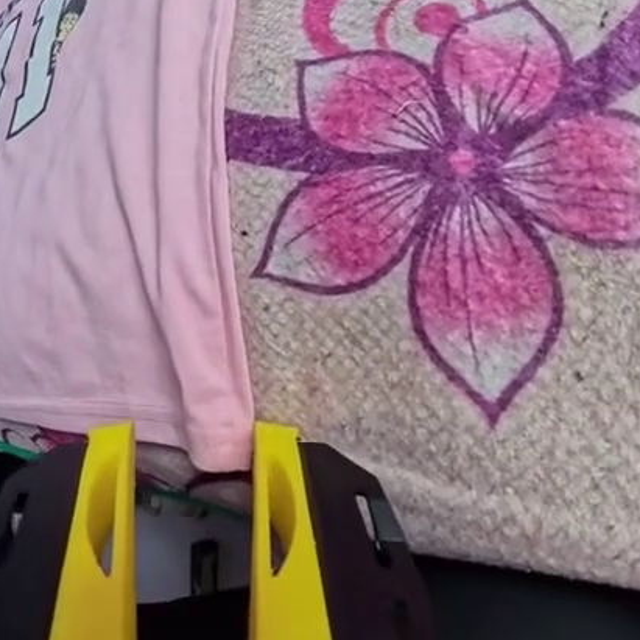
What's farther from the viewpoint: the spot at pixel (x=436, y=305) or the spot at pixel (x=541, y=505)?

the spot at pixel (x=436, y=305)

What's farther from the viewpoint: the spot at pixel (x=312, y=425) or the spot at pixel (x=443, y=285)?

the spot at pixel (x=312, y=425)

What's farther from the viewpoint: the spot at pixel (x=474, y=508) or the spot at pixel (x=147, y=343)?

the spot at pixel (x=147, y=343)

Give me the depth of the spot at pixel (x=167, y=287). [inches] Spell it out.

eight inches

